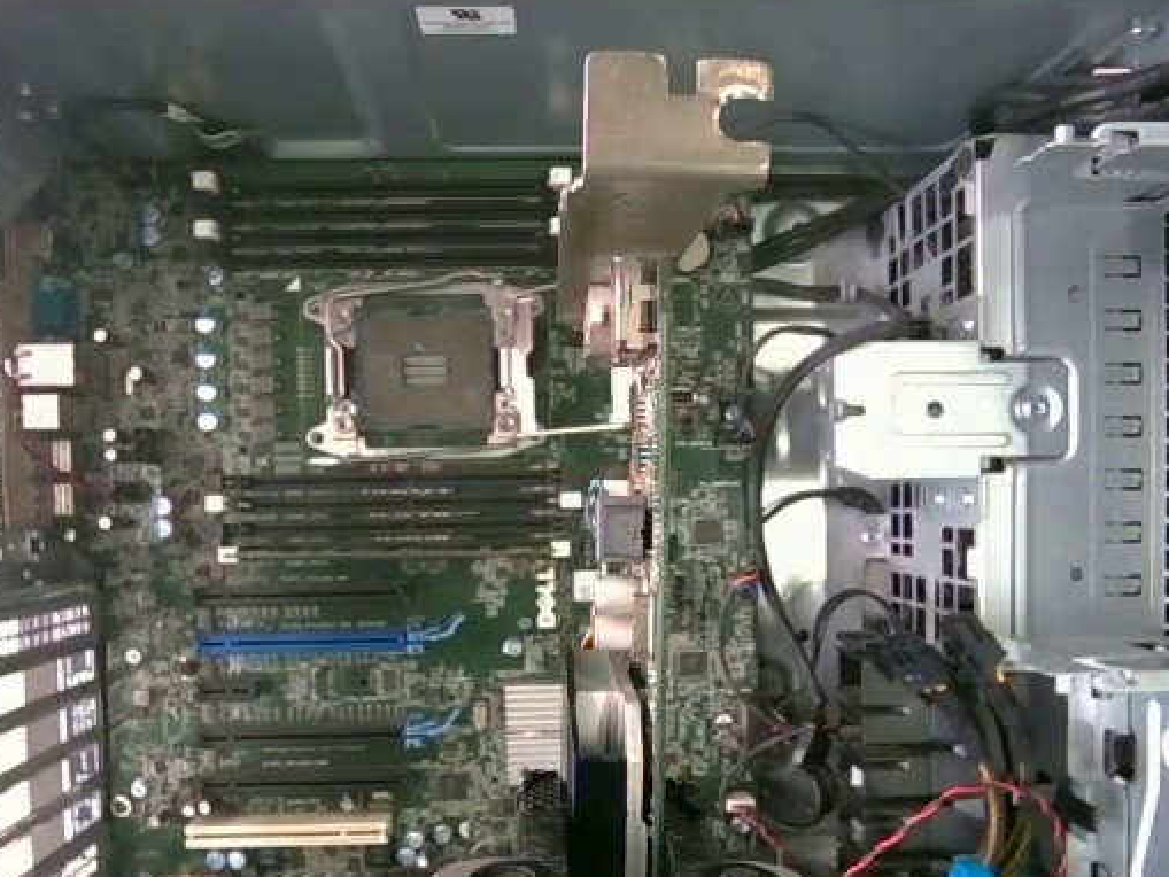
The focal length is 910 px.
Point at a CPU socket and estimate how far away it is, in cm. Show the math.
Pixel: (426, 356)
Endpoints: (327, 373), (526, 365)
Span in pixels = √((526 − 327)² + (373 − 365)²) = 199 px
Real span ≈ 8.6 cm
Depth = focal length × real span ÷ span in pixels = 910 × 8.6 ÷ 199 = 39.3 cm
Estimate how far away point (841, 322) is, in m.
0.409
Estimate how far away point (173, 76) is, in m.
0.313
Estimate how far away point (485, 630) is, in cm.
39.5
